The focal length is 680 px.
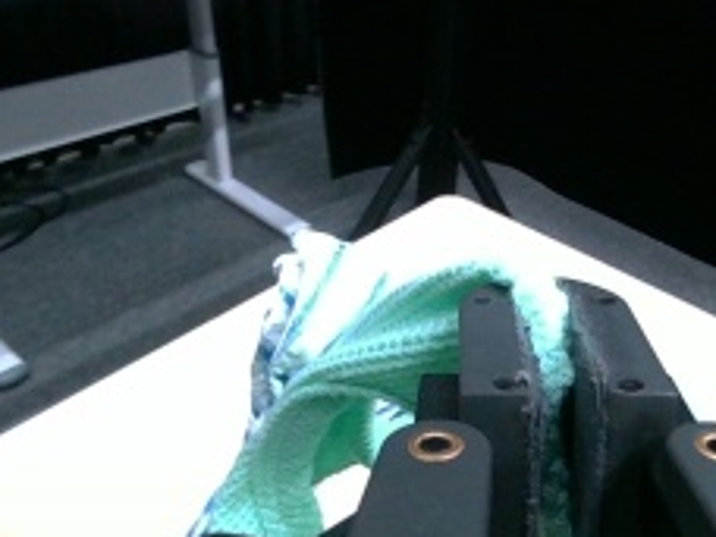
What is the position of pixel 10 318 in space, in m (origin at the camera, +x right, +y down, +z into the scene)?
(-0.731, 0.111, 1.607)

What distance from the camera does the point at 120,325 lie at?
62.35 inches

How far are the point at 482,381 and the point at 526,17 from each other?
149.0 centimetres

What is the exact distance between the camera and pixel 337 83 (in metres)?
1.69

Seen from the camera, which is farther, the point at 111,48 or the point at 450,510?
the point at 111,48

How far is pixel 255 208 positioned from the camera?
1921 millimetres

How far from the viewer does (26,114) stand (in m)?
1.69

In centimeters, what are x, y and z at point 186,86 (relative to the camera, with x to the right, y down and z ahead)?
(-43.5, -47.5, 190.9)

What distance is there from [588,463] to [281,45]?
2.49 metres

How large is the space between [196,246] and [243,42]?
84.5 cm

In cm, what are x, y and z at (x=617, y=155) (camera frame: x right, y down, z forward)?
(53.7, -23.6, 135.5)

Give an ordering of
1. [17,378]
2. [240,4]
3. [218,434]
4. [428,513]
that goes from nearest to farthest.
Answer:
[428,513] → [218,434] → [17,378] → [240,4]

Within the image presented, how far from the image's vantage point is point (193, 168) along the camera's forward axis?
210.6 cm

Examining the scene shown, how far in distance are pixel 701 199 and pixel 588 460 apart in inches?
52.20

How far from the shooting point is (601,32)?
50.66 inches

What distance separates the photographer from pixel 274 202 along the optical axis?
2.01 metres

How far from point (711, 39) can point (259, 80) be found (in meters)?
1.64

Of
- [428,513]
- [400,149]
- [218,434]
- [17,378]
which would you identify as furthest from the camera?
[400,149]

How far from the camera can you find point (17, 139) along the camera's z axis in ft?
5.58

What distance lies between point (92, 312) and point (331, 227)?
61.8 cm

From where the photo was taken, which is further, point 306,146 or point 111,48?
point 306,146

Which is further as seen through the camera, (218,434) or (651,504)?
(218,434)

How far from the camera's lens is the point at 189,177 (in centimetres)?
210.2
